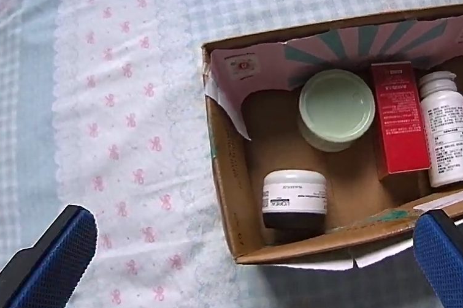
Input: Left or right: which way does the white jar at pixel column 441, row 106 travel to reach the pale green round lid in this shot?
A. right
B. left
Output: B
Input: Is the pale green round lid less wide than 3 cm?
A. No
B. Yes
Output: A
